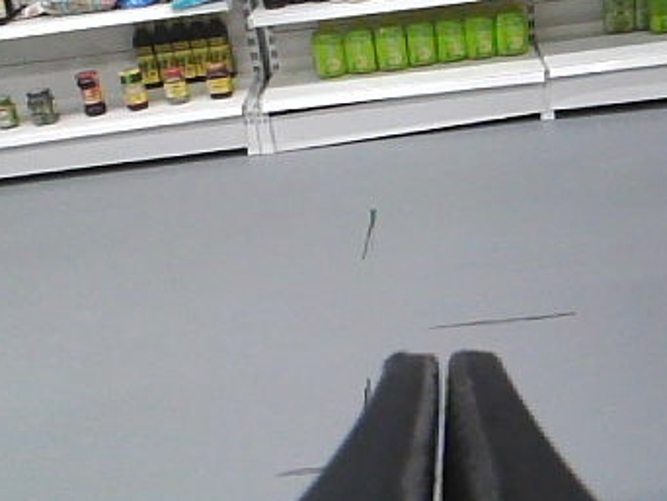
the spot at pixel <117, 359> depth (from camera)	2.08 metres.
the spot at pixel <636, 121>–the spot at pixel <102, 100> distance	1.70 metres.
depth of the spot at pixel <102, 100>	3.19 metres.
camera-to-spot at pixel <474, 176> distance	2.67 metres.
distance camera to the spot at pixel <192, 96>	3.22 metres.
